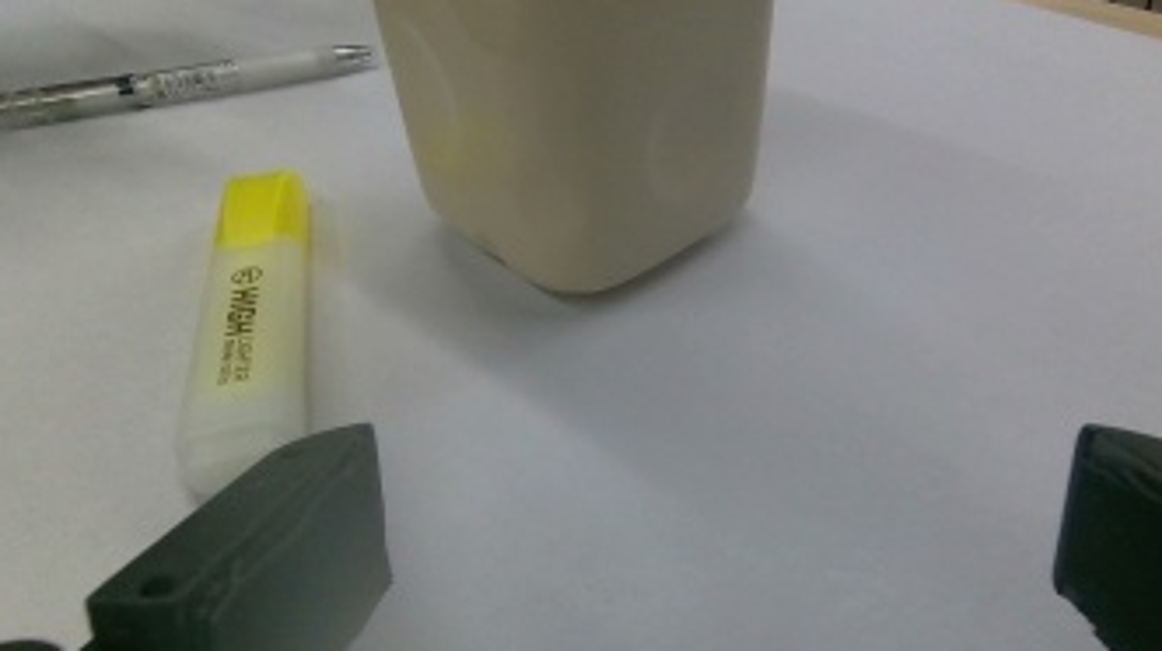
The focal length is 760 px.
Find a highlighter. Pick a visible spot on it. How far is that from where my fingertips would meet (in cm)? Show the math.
Where the fingertips would meet: pixel (709, 463), depth ~ 11.2 cm
Highlighter: pixel (246, 376), depth ~ 16.6 cm
Forward = object depth - fingertip depth = 16.6 - 11.2 = 5.4 cm
Right of the fingertips ~ -9.7 cm
Down from the fingertips ~ -1.5 cm
Distance = sqrt(forward**2 + right**2 + down**2) = sqrt(5.4**2 + (-9.7)**2 + (-1.5)**2) = 11.2 cm
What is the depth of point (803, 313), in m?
0.203
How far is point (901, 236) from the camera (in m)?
0.227
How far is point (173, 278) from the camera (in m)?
0.217
